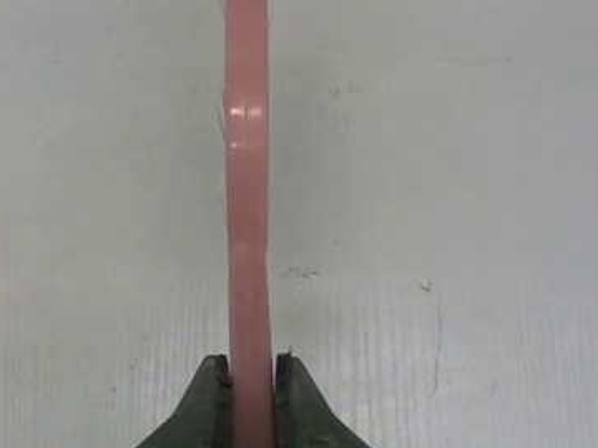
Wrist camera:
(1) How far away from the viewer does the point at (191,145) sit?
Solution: about 35.8 centimeters
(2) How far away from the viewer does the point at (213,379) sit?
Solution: about 12.0 centimeters
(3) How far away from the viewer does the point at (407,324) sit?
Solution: about 34.1 centimeters
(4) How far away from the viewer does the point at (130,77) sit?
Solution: about 36.5 centimeters
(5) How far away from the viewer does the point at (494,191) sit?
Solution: about 35.6 centimeters
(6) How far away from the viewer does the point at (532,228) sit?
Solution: about 35.3 centimeters
